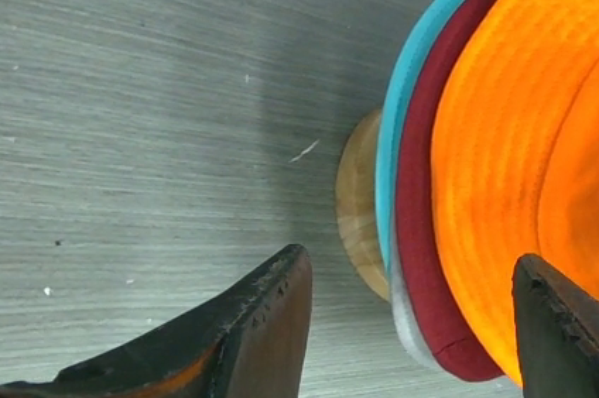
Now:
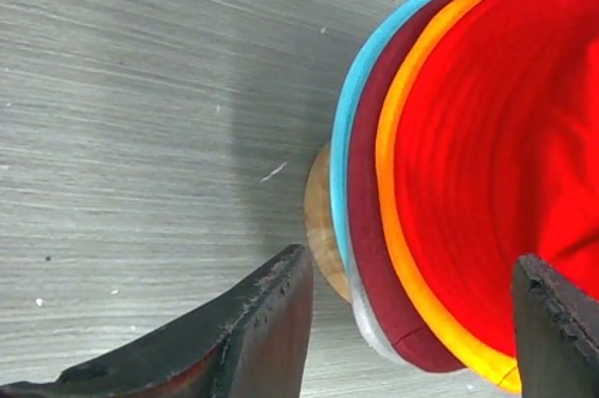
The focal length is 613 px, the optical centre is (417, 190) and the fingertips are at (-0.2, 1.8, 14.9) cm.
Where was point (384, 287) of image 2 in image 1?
[428, 286]
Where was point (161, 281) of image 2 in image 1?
[180, 270]
